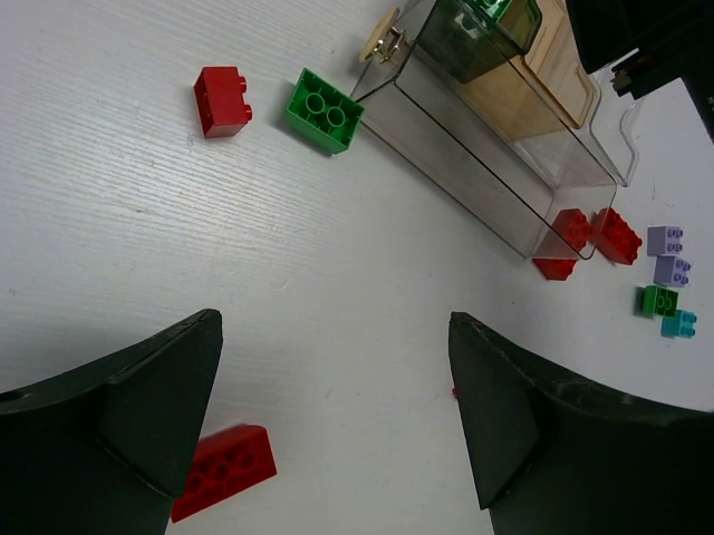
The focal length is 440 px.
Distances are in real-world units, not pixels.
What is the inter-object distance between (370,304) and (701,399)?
532 millimetres

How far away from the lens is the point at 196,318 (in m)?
0.13

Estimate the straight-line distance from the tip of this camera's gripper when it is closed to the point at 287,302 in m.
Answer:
0.15

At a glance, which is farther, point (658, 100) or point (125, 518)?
point (658, 100)

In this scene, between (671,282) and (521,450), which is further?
(671,282)

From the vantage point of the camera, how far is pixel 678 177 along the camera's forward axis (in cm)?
53.0

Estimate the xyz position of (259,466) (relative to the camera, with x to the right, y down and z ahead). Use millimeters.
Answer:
(-55, 121, 270)

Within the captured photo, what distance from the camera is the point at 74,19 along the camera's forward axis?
232mm

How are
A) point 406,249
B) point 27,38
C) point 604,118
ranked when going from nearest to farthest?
1. point 27,38
2. point 406,249
3. point 604,118

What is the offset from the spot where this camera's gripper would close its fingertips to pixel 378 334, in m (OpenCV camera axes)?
(0.028, 0.031, 0.182)

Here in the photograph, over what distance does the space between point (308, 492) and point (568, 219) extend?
1.038 feet

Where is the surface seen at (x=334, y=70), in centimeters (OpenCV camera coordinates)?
(-1.0, -14.1, 30.6)

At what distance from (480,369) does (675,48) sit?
0.686 ft

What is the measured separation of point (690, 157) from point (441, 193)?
406 mm

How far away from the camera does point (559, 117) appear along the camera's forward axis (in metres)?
0.33

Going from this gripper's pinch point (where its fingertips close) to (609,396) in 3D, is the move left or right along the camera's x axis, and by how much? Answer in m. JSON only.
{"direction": "right", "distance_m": 0.052}

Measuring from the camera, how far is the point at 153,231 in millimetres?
255

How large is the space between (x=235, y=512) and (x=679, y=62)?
0.35m

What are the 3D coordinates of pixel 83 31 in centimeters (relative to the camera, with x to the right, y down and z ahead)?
(-14.4, -13.0, 23.4)

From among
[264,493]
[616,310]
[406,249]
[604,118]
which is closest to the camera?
[264,493]

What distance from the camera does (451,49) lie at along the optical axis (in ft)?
1.04

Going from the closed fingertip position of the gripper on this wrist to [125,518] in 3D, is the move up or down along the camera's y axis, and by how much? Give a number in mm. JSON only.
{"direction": "down", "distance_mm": 33}

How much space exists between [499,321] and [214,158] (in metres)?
0.27

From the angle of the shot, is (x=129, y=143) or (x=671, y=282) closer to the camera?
(x=129, y=143)

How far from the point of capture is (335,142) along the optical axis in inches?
11.26

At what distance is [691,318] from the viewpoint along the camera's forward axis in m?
0.52

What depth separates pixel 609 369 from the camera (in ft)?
1.56
